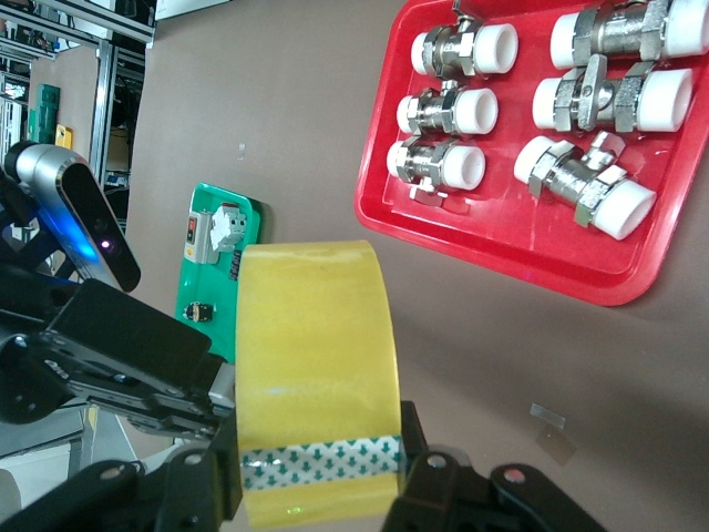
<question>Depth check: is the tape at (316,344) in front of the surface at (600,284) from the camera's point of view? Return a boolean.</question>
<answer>True</answer>
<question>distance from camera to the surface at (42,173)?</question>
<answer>22.8 centimetres.</answer>
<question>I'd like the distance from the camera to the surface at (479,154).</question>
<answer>41.7 centimetres.</answer>
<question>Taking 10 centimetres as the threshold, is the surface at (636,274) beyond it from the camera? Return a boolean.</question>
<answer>True</answer>
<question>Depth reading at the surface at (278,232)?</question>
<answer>70.8 centimetres.</answer>
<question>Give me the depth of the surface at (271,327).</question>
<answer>13.6 centimetres.</answer>
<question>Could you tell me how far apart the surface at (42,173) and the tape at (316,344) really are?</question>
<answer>19.7 centimetres.</answer>
